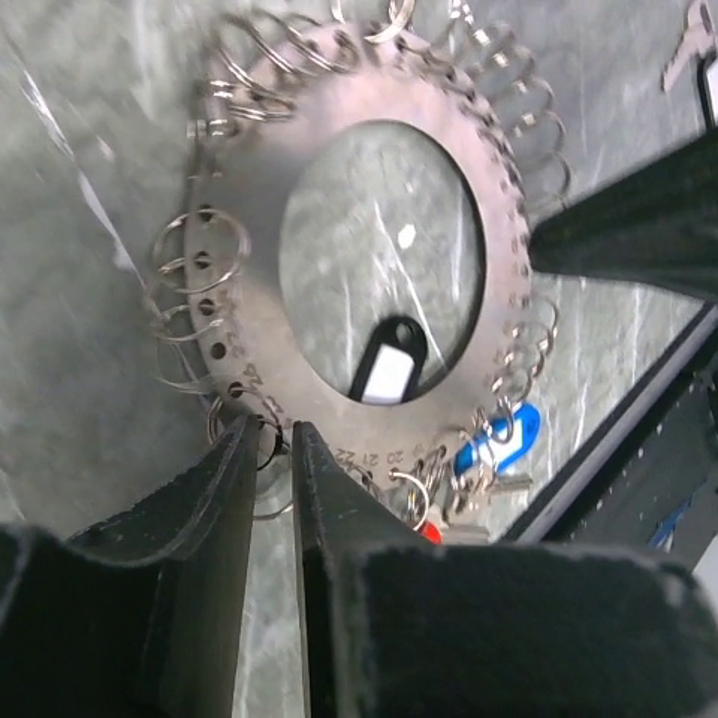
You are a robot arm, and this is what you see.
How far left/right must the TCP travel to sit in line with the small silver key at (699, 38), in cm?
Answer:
19.5 cm right.
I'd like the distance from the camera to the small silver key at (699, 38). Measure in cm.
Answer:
27.7 cm.
